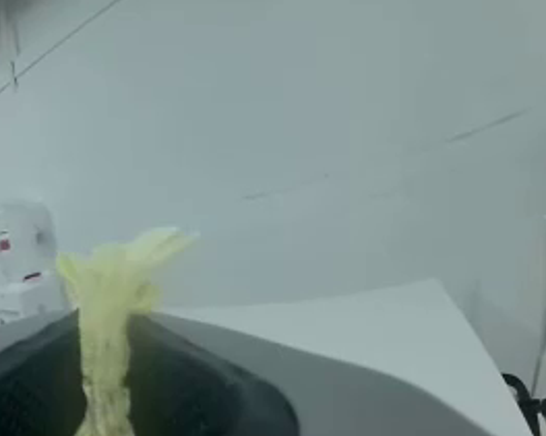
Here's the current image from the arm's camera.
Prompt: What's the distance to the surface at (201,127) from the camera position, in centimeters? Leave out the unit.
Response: 117.9

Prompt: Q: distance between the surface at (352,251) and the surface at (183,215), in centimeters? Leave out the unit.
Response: 63.7

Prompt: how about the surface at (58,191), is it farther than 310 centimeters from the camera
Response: no

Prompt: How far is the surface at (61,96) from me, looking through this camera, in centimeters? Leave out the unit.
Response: 127.4

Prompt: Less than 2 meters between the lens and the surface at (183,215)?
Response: yes

